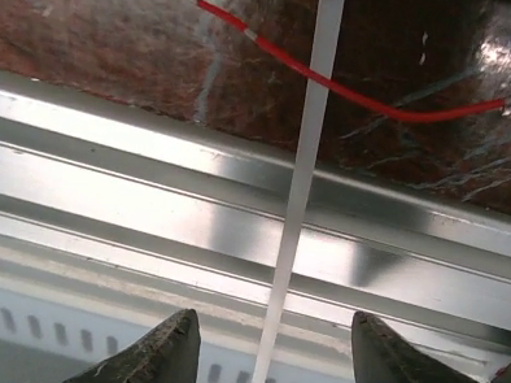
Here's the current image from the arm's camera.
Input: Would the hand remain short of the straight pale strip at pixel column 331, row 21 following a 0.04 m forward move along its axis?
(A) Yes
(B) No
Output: B
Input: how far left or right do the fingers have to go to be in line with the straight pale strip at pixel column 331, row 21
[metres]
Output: Right: 0.017 m
